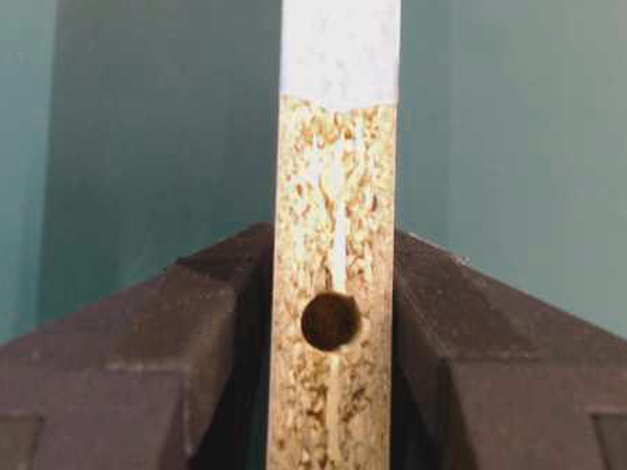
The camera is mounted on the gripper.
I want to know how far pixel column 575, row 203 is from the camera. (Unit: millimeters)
176
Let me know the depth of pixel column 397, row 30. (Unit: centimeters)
12.8
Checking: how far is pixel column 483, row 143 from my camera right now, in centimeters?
17.5
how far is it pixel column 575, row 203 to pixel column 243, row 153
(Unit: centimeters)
6.5
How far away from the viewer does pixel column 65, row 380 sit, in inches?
3.5
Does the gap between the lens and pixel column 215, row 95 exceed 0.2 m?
No
